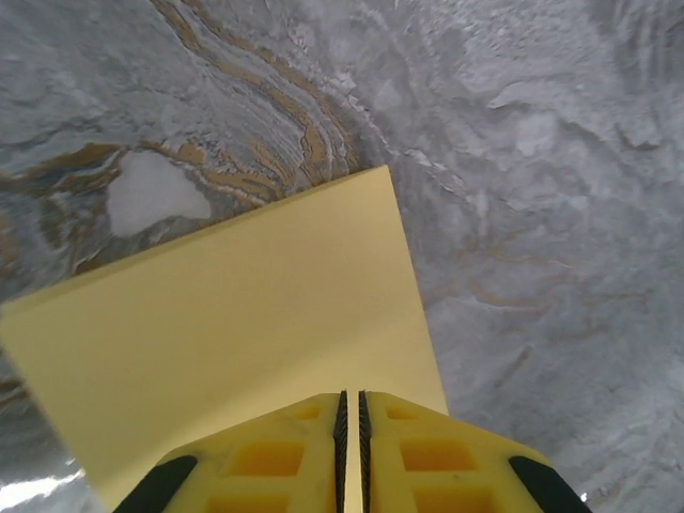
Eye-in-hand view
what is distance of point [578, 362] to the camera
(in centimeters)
19.8 centimeters from the camera.
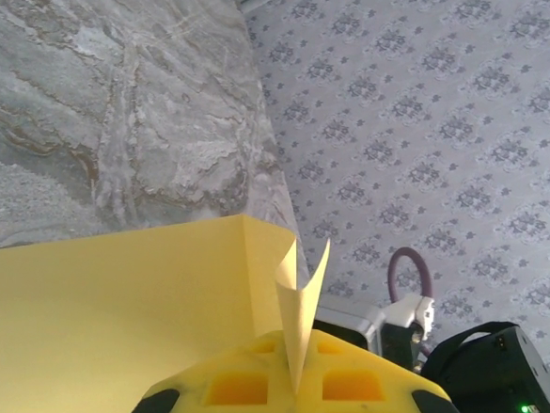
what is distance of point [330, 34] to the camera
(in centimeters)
66.4 centimeters from the camera.
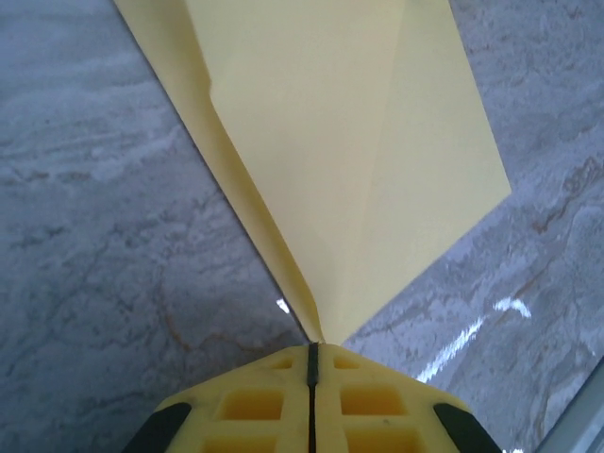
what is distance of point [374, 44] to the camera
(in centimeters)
10.4 centimeters from the camera.
